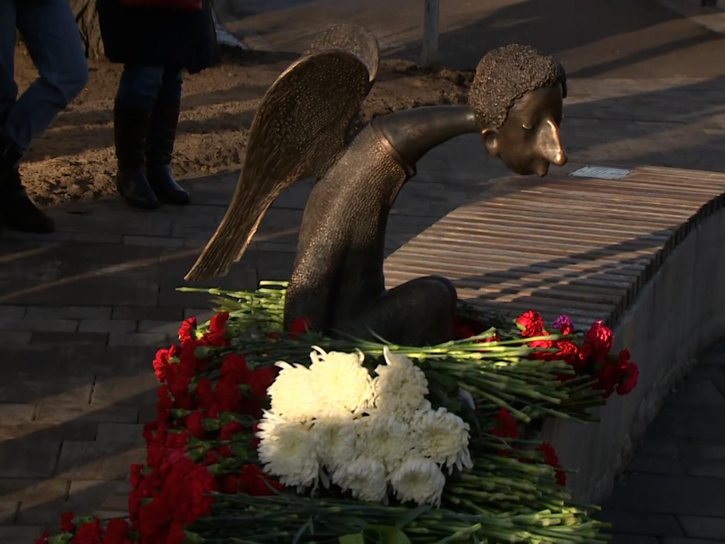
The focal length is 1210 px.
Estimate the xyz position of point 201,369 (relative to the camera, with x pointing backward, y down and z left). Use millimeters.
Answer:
(-2977, 240, 396)

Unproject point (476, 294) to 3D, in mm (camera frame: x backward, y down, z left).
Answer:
(-3847, 72, -363)

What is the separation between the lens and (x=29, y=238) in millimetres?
5822

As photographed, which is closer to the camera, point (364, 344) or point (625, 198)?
point (364, 344)

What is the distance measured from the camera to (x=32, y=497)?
357 centimetres

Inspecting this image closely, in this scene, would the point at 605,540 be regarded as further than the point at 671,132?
No

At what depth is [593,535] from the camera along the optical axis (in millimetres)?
2479

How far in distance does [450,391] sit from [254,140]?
85 cm

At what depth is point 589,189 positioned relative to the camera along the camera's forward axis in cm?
525

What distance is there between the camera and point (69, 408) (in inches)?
164

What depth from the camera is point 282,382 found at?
2.60 m

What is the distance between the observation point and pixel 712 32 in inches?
481

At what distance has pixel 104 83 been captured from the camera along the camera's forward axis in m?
9.47

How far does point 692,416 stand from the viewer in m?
4.52

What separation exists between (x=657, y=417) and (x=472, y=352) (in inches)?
70.6

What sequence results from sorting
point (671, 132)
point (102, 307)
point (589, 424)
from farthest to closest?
point (671, 132) > point (102, 307) > point (589, 424)

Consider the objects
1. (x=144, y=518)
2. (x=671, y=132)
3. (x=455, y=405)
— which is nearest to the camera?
(x=144, y=518)

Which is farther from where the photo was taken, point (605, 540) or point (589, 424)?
point (589, 424)

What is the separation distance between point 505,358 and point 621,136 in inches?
219

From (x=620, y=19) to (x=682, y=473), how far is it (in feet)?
31.7

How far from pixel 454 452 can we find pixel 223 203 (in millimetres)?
4178

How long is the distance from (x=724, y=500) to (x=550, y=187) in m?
1.79

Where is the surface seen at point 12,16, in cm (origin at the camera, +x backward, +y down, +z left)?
(-560, -118, 162)
